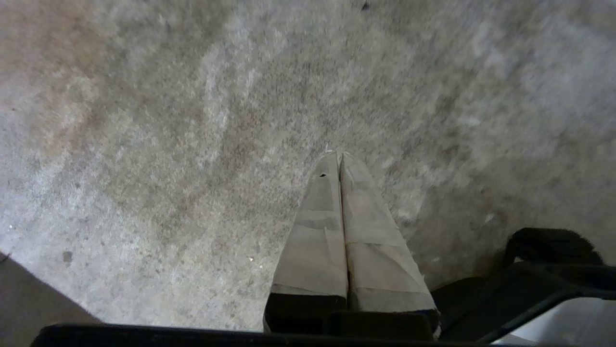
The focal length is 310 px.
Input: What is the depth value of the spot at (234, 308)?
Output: Approx. 57.5 cm.
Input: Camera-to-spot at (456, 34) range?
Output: Approx. 48.5 cm.
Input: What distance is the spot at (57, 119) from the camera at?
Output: Approx. 53.4 cm.
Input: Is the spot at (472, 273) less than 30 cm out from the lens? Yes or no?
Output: No.
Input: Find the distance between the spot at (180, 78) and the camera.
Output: Approx. 51.4 cm.
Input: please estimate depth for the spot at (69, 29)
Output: Approx. 50.9 cm.
